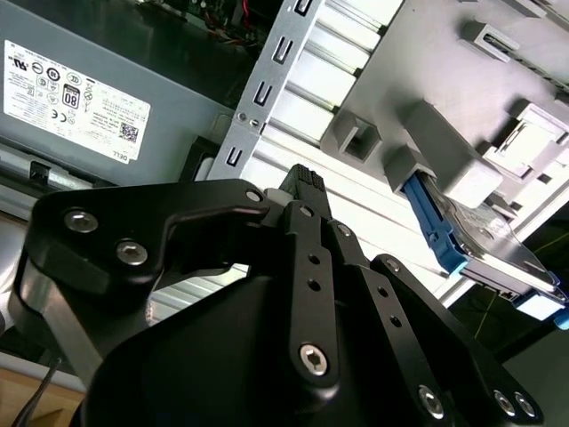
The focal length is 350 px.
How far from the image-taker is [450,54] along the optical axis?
30.8cm

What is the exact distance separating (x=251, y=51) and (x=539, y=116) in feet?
0.882

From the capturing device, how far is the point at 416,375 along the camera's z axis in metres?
0.070

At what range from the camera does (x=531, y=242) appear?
1.380 meters

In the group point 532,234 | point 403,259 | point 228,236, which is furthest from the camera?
point 532,234

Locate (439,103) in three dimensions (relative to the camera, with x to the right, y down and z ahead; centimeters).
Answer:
(14.8, -10.3, 33.1)

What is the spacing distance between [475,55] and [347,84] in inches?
4.44

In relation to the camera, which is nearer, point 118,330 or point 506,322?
point 118,330

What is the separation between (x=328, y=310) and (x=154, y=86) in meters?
0.161

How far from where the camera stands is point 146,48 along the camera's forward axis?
0.671ft

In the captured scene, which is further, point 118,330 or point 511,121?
point 511,121

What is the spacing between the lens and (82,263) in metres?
0.066

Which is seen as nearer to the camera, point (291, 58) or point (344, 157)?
point (291, 58)

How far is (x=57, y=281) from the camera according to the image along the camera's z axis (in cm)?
7.0

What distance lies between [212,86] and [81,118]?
0.077 m

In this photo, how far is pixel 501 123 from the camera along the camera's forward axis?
0.335 meters

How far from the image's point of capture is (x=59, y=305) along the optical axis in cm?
6.9

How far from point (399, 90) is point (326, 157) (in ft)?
0.316

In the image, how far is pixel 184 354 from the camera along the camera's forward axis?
0.204 feet

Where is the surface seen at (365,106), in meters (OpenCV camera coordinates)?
(0.079, -0.102, 0.338)

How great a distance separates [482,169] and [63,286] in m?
0.225

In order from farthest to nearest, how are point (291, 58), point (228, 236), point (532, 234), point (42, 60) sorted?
point (532, 234) → point (42, 60) → point (291, 58) → point (228, 236)

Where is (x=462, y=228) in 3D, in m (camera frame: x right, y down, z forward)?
(0.134, 0.012, 0.261)
